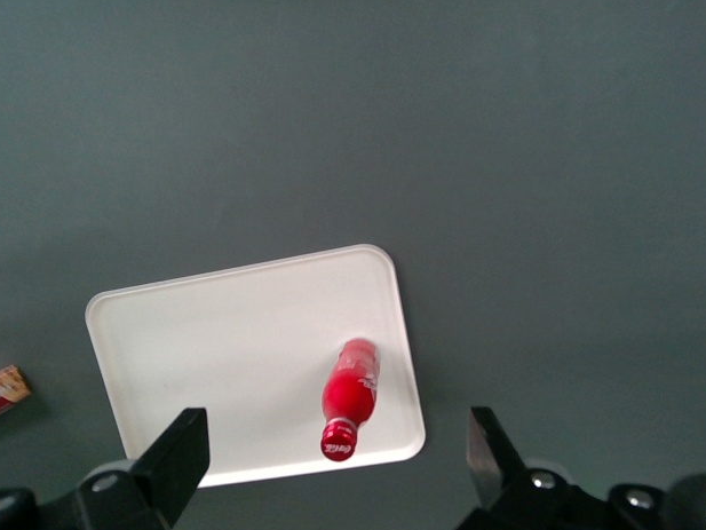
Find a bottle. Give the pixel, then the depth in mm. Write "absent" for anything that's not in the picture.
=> (350, 395), 379 millimeters
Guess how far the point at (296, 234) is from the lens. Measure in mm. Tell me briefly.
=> It's 501 millimeters away.
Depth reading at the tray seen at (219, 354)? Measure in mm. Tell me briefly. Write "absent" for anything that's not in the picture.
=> Roughly 532 millimeters from the viewpoint.
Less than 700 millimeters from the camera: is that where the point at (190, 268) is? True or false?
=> True
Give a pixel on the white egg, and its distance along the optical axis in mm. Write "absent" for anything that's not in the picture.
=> absent
